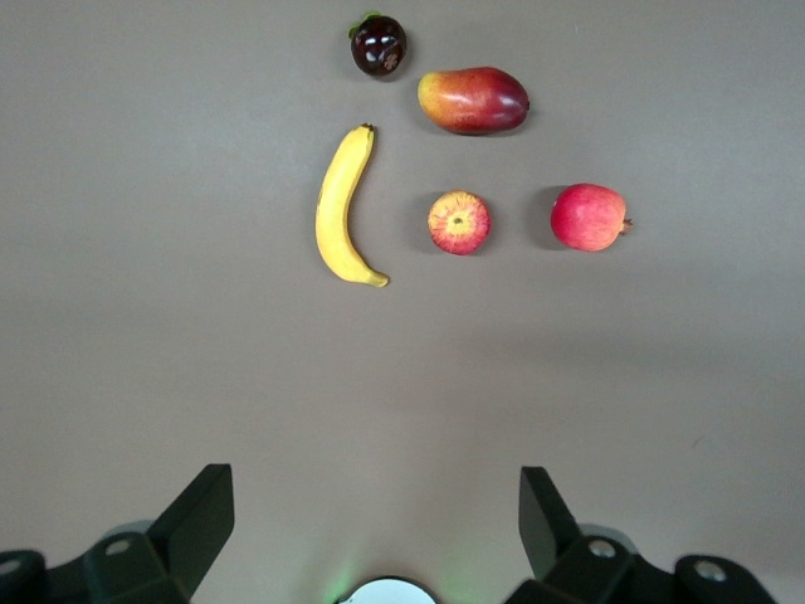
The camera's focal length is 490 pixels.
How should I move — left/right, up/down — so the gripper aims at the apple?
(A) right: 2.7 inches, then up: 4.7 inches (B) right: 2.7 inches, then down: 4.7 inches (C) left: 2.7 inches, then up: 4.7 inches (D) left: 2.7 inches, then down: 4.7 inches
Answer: (A) right: 2.7 inches, then up: 4.7 inches
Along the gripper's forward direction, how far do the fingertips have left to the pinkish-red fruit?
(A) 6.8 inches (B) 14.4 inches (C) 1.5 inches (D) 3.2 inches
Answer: (B) 14.4 inches
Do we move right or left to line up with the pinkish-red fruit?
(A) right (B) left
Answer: (A) right
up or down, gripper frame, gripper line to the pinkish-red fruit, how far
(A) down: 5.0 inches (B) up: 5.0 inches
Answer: (B) up: 5.0 inches
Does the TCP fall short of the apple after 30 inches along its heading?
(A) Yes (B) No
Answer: (B) No
